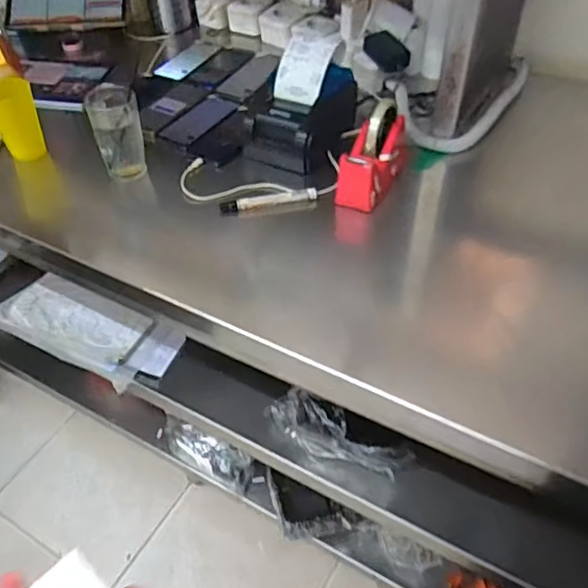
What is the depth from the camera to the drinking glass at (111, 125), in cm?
90.0
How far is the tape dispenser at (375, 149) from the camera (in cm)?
82.3
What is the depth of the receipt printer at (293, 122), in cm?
91.6
